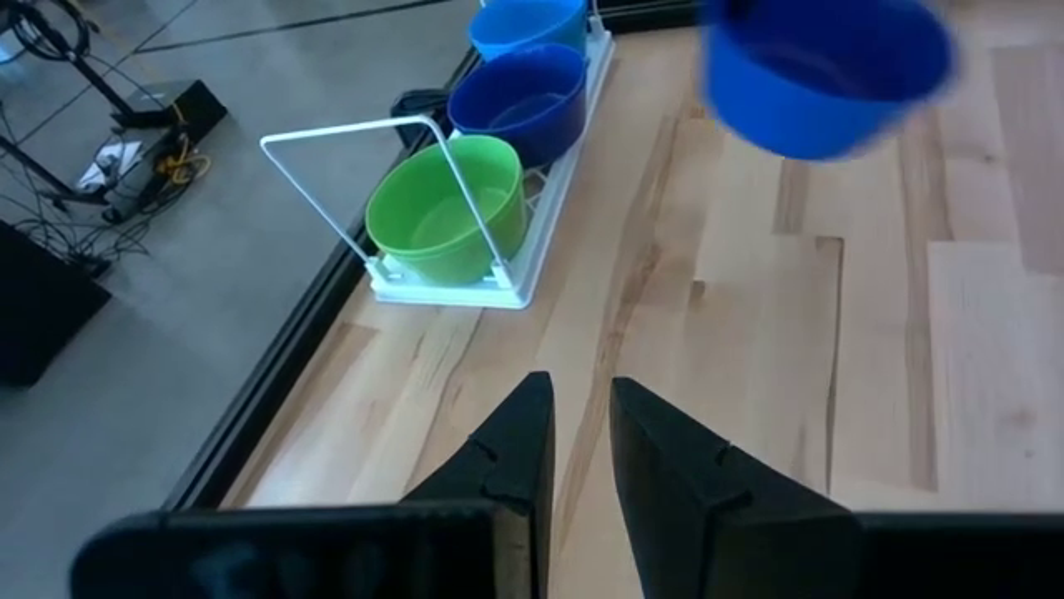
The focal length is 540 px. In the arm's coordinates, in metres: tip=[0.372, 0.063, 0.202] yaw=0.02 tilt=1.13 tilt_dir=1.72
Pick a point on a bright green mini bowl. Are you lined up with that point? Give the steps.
Bright green mini bowl: pixel (423, 227)
Spot straight below the gripper: below the image
Offset right in the image ≈ -0.150 m
Offset up in the image ≈ 0.292 m
Image right, in the arm's axes = (cos(yaw), sin(yaw)) = (cos(0.02), sin(0.02)) = (1.000, 0.020)
Image up, in the arm's axes = (-sin(yaw), cos(yaw)) = (-0.020, 1.000)
Move = offset right * image right + offset up * image up = -0.150 * (1.000, 0.020) + 0.292 * (-0.020, 1.000) = (-0.156, 0.289) m
Target = tip + move = (0.372, 0.063) + (-0.156, 0.289) = (0.216, 0.352) m
Distance to move = sqrt((-0.156)^2 + 0.289^2) = 0.328 m
Lined up (within 0.02 m)? 0.328 >= 0.02, so no
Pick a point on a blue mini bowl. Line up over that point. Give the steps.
Blue mini bowl: pixel (825, 65)
Spot straight below the gripper: below the image
Offset right in the image ≈ 0.129 m
Offset up in the image ≈ 0.221 m
Image right, in the arm's axes = (cos(yaw), sin(yaw)) = (cos(0.02), sin(0.02)) = (1.000, 0.020)
Image up, in the arm's axes = (-sin(yaw), cos(yaw)) = (-0.020, 1.000)
Move = offset right * image right + offset up * image up = 0.129 * (1.000, 0.020) + 0.221 * (-0.020, 1.000) = (0.125, 0.224) m
Target = tip + move = (0.372, 0.063) + (0.125, 0.224) = (0.497, 0.287) m
Distance to move = sqrt(0.125^2 + 0.224^2) = 0.257 m
Lined up before moving (within 0.02 m)? 0.257 >= 0.02, so no
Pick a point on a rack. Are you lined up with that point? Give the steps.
Rack: pixel (504, 290)
Spot straight below the gripper: below the image
Offset right in the image ≈ -0.079 m
Offset up in the image ≈ 0.208 m
Image right, in the arm's axes = (cos(yaw), sin(yaw)) = (cos(0.02), sin(0.02)) = (1.000, 0.020)
Image up, in the arm's axes = (-sin(yaw), cos(yaw)) = (-0.020, 1.000)
Move = offset right * image right + offset up * image up = -0.079 * (1.000, 0.020) + 0.208 * (-0.020, 1.000) = (-0.083, 0.206) m
Target = tip + move = (0.372, 0.063) + (-0.083, 0.206) = (0.289, 0.269) m
Distance to move = sqrt((-0.083)^2 + 0.206^2) = 0.222 m
Lined up (within 0.02 m)? 0.222 >= 0.02, so no
